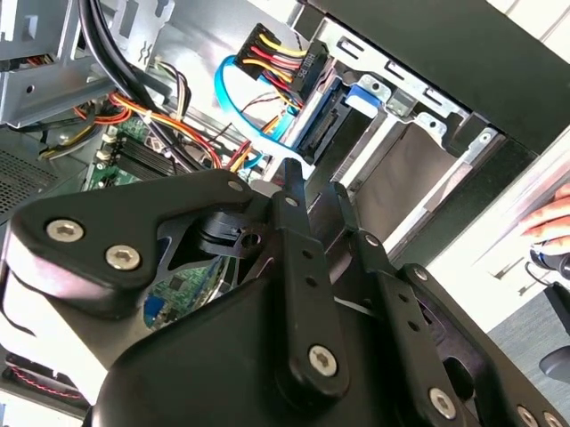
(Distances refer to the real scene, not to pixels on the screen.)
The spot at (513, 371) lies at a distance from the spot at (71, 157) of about 41.3 cm.
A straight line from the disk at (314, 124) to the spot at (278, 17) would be 5.9 cm long.
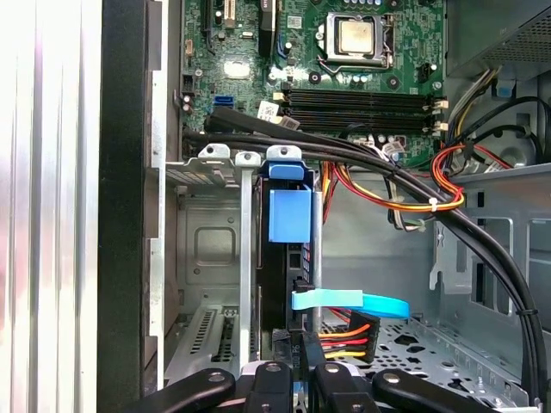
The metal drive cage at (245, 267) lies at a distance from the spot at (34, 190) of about 25.2 cm.
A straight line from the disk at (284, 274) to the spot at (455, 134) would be 23.6 cm long.
